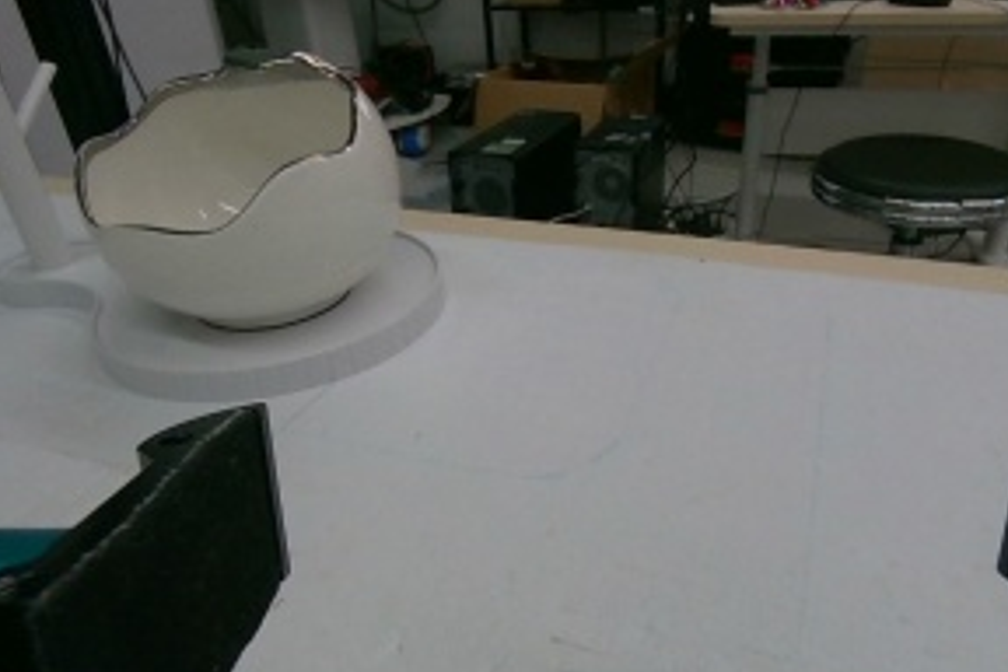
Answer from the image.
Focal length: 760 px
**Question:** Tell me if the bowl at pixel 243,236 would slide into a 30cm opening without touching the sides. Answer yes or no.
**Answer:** yes

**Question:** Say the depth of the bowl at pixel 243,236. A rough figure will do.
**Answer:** ~0.29m

